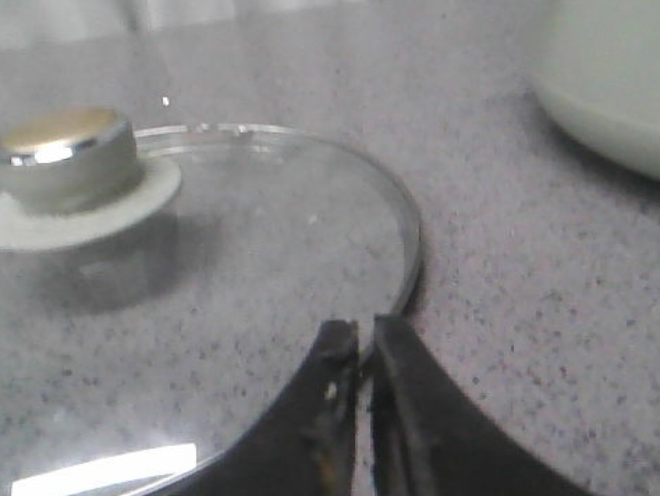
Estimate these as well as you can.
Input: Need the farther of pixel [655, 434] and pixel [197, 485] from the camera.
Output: pixel [655, 434]
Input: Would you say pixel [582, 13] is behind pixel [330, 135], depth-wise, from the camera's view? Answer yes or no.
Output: no
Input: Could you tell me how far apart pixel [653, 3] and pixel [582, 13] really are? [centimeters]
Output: 3.3
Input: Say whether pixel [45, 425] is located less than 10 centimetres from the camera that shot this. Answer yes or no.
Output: no
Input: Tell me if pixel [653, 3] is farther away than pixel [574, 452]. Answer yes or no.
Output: yes
